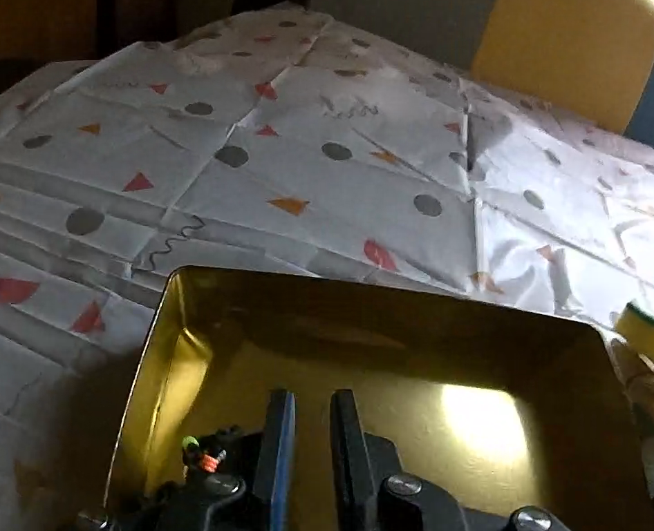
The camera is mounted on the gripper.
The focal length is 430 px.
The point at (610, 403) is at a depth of 21.9 cm.
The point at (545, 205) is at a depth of 45.1 cm.
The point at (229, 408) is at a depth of 21.7 cm.
